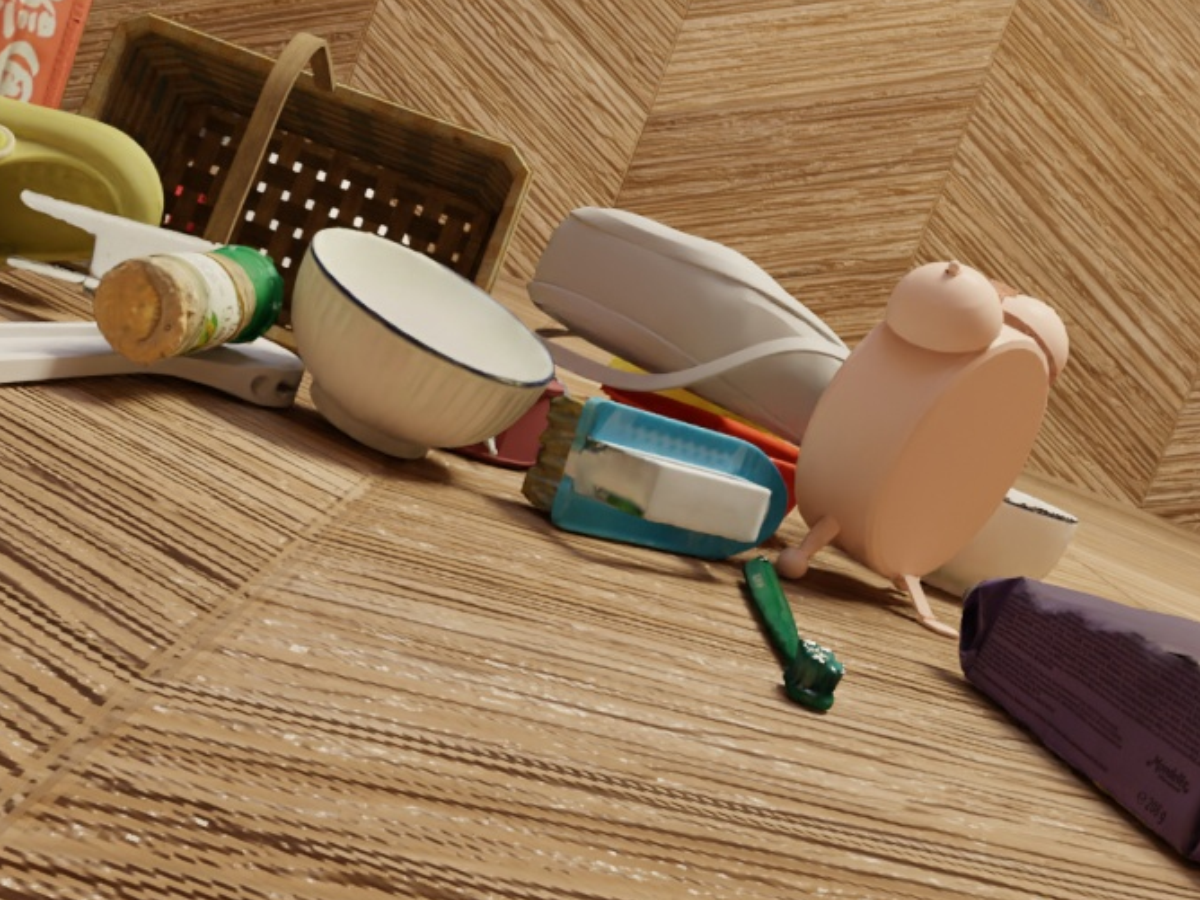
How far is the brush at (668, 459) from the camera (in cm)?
70.5
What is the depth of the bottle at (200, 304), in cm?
64.4
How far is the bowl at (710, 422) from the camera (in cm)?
86.8
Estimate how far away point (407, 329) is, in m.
0.68
